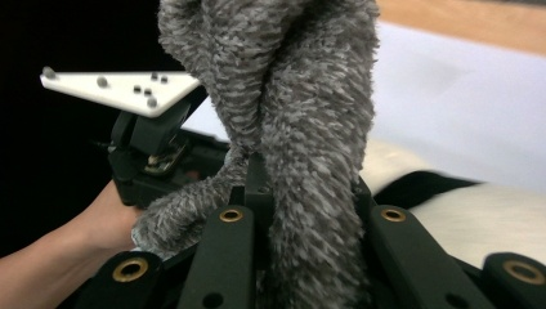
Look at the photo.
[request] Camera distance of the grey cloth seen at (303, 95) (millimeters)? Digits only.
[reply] 77
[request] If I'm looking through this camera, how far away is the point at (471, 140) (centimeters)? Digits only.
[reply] 26.2
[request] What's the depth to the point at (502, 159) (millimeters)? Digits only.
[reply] 243
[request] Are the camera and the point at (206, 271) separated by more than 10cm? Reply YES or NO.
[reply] NO
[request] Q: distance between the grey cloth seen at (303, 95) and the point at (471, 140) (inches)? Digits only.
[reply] 10.2
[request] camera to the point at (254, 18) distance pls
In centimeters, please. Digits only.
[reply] 7.0
